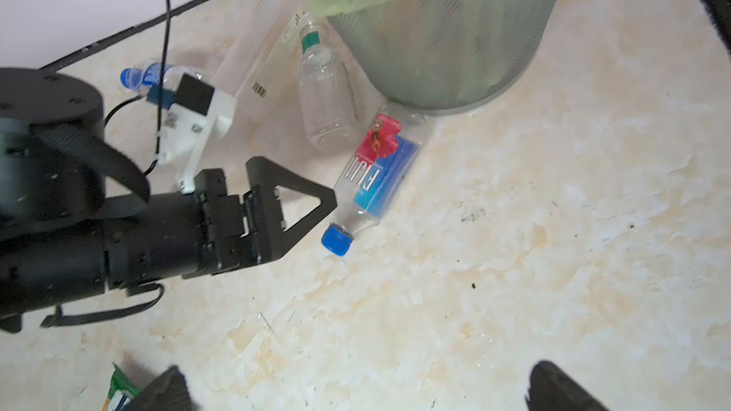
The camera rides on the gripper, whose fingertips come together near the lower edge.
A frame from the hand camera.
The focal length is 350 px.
So if I just push forward from here, do I pass within 15 mm of the green-capped bottle?

No

Question for the scene: gripper goes 200 mm ahead in its facing direction — is the green-capped bottle still beyond it?

Yes

